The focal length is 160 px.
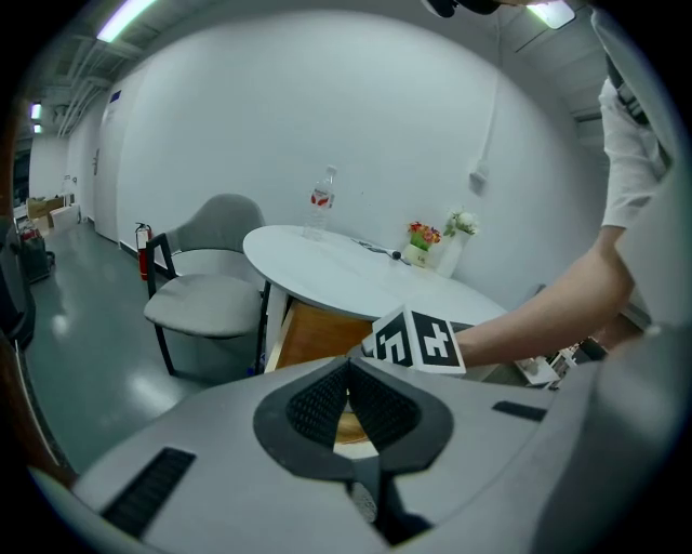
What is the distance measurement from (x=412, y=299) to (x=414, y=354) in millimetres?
261

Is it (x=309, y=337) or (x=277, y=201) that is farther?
(x=277, y=201)

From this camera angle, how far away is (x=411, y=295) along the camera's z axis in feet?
1.22

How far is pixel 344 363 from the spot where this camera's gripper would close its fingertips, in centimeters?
1.5

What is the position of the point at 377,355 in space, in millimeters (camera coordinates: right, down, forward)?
(34, 83, 160)

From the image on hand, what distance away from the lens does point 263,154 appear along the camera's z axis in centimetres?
65.5

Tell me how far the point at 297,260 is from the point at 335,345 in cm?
27.2

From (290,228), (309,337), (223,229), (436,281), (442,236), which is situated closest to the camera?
(309,337)

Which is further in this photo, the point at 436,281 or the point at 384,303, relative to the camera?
the point at 436,281

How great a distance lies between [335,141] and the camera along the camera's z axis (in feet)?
2.07

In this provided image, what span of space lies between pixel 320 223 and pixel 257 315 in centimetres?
42.2

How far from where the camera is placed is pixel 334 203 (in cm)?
74.8

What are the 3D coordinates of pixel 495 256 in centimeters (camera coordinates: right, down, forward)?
(92.0, -12.2, 79.3)

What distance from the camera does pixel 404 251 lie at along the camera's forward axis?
751 millimetres

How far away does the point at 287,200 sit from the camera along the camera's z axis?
2.443 ft

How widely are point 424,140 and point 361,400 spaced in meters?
0.97

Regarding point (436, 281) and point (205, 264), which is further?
point (205, 264)

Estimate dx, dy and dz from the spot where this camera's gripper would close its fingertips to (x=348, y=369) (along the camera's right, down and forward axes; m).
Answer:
(-0.006, 0.009, -0.009)

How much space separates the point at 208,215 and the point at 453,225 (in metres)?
1.18

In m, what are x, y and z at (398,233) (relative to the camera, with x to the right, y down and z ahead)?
(0.264, -0.221, 0.787)

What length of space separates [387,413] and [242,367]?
101.4cm

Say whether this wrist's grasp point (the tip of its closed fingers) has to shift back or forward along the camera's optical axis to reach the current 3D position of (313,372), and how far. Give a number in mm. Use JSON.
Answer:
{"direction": "back", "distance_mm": 27}

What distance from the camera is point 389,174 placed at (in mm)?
685

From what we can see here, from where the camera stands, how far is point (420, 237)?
0.70 metres

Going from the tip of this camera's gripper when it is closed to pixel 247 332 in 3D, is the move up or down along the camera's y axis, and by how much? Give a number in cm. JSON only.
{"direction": "down", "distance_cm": 14.3}

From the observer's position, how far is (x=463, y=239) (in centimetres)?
68.3

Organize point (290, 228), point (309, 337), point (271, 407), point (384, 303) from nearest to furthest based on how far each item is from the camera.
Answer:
point (271, 407) < point (384, 303) < point (309, 337) < point (290, 228)
